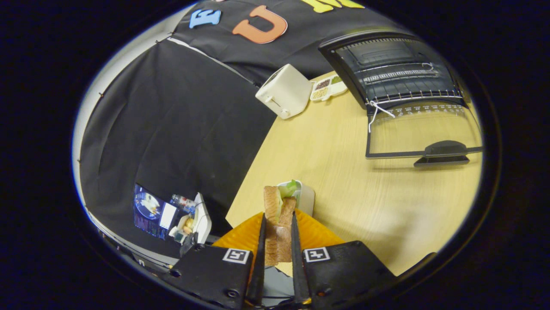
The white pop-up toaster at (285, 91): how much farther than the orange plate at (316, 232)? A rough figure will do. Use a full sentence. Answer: The camera's distance to the white pop-up toaster at (285, 91) is greater than its distance to the orange plate at (316, 232) by 29 cm.
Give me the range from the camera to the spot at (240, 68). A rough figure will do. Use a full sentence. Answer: In this image, the depth of the spot at (240, 68) is roughly 68 cm.
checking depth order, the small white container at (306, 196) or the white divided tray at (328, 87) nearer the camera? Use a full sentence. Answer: Between the small white container at (306, 196) and the white divided tray at (328, 87), the one that comes first in depth is the small white container.
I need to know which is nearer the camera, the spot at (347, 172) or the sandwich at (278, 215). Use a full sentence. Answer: Of the two, the spot at (347, 172) and the sandwich at (278, 215), the one nearest the camera is the sandwich at (278, 215).
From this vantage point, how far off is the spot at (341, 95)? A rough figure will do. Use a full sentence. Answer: The distance from the camera to the spot at (341, 95) is 36 cm.
